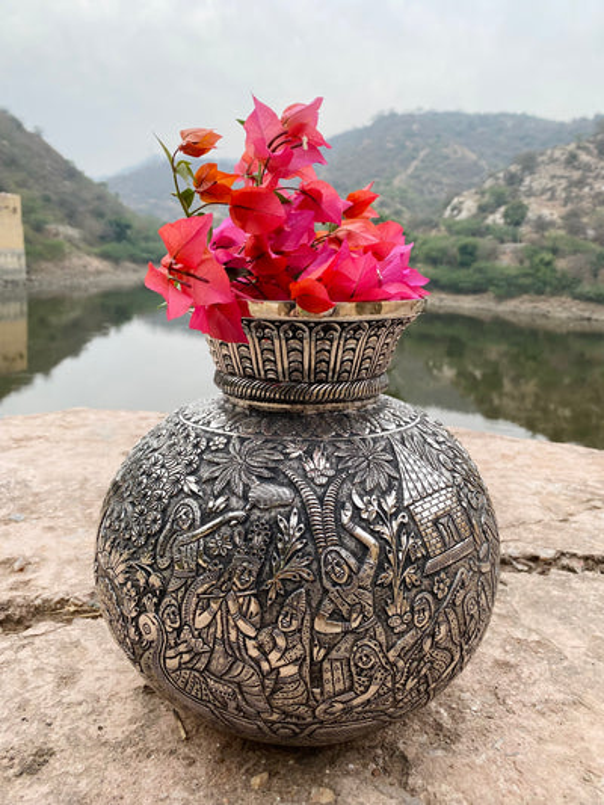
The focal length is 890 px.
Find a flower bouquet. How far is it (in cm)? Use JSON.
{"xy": [272, 231], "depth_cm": 53.5}
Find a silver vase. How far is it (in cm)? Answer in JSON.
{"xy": [301, 536], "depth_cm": 52.8}
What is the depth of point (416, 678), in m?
0.55
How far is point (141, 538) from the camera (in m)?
0.56
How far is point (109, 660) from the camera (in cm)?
72.7
